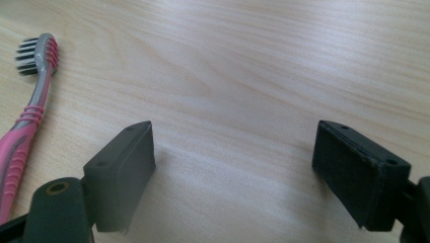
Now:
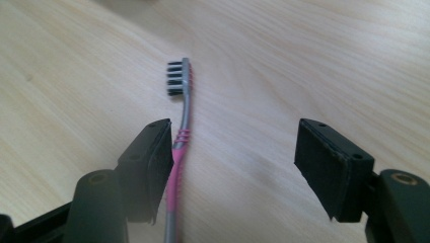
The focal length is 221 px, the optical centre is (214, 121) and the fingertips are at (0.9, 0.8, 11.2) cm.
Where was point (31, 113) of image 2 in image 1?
out of view
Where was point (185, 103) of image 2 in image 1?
[38, 79]
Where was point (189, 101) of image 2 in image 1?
[46, 77]
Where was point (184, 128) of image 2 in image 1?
[32, 105]
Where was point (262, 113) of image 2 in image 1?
[142, 79]
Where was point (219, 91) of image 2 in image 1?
[91, 65]
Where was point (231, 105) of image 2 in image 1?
[105, 77]
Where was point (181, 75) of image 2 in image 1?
[33, 49]
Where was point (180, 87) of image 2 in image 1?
[32, 62]
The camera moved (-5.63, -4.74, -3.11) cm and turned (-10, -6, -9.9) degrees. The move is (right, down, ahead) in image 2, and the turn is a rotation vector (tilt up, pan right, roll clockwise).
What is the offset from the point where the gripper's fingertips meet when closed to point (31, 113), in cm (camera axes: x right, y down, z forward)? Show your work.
Same point in image 1: out of view, so can't triangulate
Depth by eye ≈ 16.3 cm
Right of the camera = (x − centre x) × depth ÷ focal length = (31 − 214) × 16.3 ÷ 221 = -13.5 cm
Down from the camera = (y − centre y) × depth ÷ focal length = (113 − 121) × 16.3 ÷ 221 = -0.6 cm
Offset = (right, down, depth) − fingertips = (-13.5, -0.6, 16.3) − (0.9, 0.8, 11.2) = (-14.4, -1.4, 5.1) cm
Between the fingers? no
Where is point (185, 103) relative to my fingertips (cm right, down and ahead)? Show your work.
Same point in image 1: (38, 79)
Lens distortion: small
Without the rotation = (38, 79) rotated by (10, 6, 9.9) degrees = (77, 14)
Shift in x = 77 − 185 = -108 px
Pixels from centre = 77 − 214 = -137 px
Depth = (focal length × move right − pixels from centre × move ahead) ÷ shift = (221 × (-5.63) − (-137) × (-3.11)) ÷ (-108) = (-1244.23 − 426.07) ÷ (-108) = -1670.3 ÷ (-108) = 15.5 cm
Right of the camera = (x − centre x) × depth ÷ focal length = (185 − 214) × 15.5 ÷ 221 = -2.0 cm
Down from the camera = (y − centre y) × depth ÷ focal length = (103 − 121) × 15.5 ÷ 221 = -1.3 cm
Offset = (right, down, depth) − fingertips = (-2.0, -1.3, 15.5) − (0.9, 0.8, 11.2) = (-2.9, -2.1, 4.3) cm
Between the fingers? no
